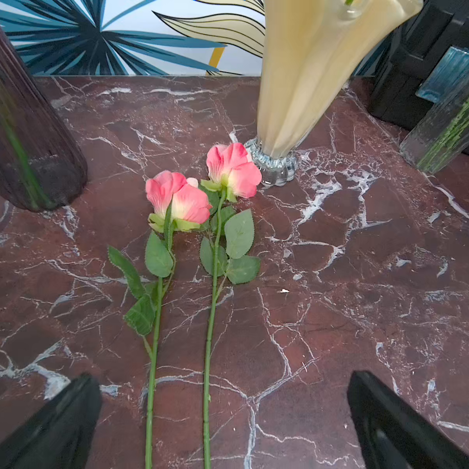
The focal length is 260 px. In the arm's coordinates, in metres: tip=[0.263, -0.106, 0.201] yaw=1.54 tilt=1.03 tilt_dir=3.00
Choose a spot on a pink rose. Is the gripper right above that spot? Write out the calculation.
Pink rose: at (233, 170)
Where the gripper would land: (190, 397)
Gap right in the image ~ 0.039 m
Gap up in the image ~ 0.238 m
Image right, in the arm's axes = (cos(yaw), sin(yaw)) = (cos(1.54), sin(1.54)) = (0.031, 1.000)
Image up, in the arm's axes = (-sin(yaw), cos(yaw)) = (-1.000, 0.031)
Move = gap right * image right + gap up * image up = 0.039 * (0.031, 1.000) + 0.238 * (-1.000, 0.031) = (-0.237, 0.046) m
New position = tip + move = (0.263, -0.106) + (-0.237, 0.046) = (0.026, -0.060) m
Distance to move = sqrt((-0.237)**2 + 0.046**2) = 0.241 m
Lined up (within 0.02 m)? 0.241 >= 0.02, so no
